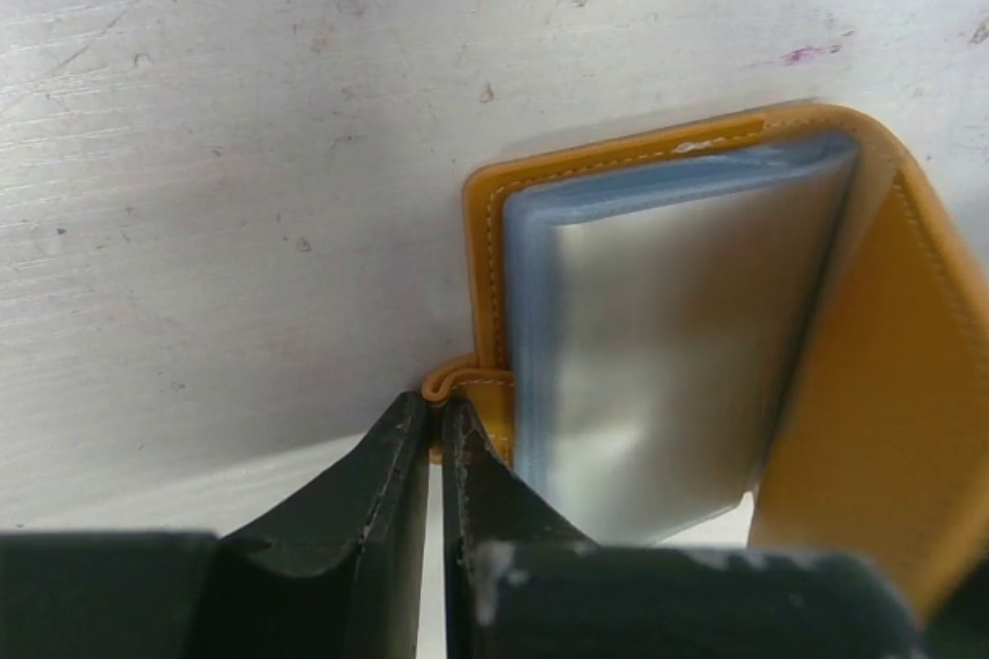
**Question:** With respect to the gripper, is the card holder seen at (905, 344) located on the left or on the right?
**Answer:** Right.

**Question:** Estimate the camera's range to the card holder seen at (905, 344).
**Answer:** Around 11.5 centimeters.

